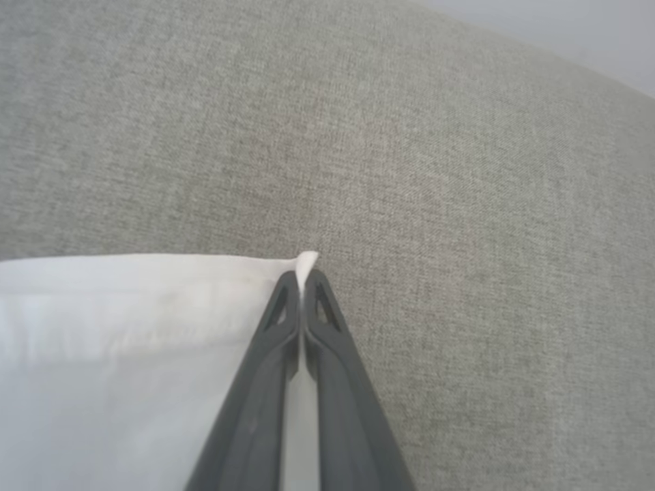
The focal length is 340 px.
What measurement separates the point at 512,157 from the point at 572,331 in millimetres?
69

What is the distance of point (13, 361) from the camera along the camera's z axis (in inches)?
2.90

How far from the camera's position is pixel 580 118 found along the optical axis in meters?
0.156

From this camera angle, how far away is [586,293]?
0.126m

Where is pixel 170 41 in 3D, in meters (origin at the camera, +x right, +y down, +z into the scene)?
(-0.050, -0.066, 0.109)

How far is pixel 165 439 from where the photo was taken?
0.079 meters

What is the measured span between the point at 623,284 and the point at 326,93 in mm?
138

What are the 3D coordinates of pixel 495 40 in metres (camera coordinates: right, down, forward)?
(0.075, -0.092, 0.158)

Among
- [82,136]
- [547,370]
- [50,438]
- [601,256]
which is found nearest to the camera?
[50,438]

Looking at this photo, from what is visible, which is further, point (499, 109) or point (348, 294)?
point (499, 109)

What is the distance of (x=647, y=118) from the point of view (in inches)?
6.92

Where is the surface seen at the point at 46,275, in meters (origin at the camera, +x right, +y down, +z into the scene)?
(-0.071, 0.008, 0.080)

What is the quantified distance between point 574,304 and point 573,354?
0.060ft

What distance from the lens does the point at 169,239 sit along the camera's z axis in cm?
9.0

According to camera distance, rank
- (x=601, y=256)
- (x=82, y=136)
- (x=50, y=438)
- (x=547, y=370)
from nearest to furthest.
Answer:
1. (x=50, y=438)
2. (x=82, y=136)
3. (x=547, y=370)
4. (x=601, y=256)

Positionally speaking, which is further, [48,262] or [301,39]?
[301,39]

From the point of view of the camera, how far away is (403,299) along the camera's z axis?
104 millimetres

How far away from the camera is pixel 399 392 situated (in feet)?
0.312

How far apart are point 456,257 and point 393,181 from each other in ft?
0.109

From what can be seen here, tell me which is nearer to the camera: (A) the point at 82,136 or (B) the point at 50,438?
(B) the point at 50,438

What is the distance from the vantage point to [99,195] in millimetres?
88

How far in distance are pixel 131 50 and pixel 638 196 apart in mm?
211

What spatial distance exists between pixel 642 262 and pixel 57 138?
0.711ft
